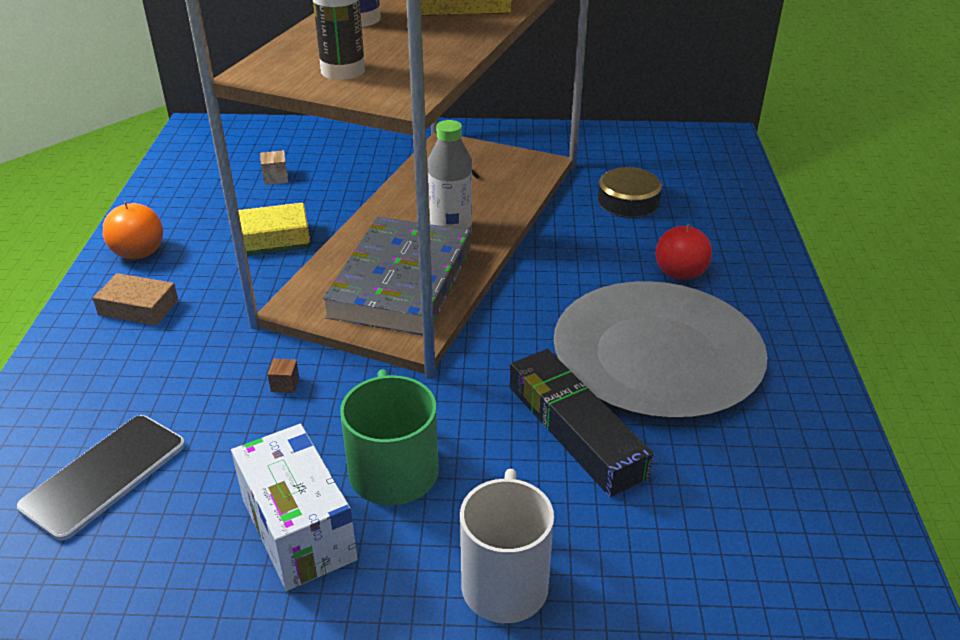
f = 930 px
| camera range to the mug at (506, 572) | 0.722 meters |
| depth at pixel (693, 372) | 1.001 meters |
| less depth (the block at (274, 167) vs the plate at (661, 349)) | The plate |
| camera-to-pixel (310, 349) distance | 1.038 meters |
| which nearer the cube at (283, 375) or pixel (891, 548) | Pixel (891, 548) |
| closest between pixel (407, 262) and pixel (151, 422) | Pixel (151, 422) |
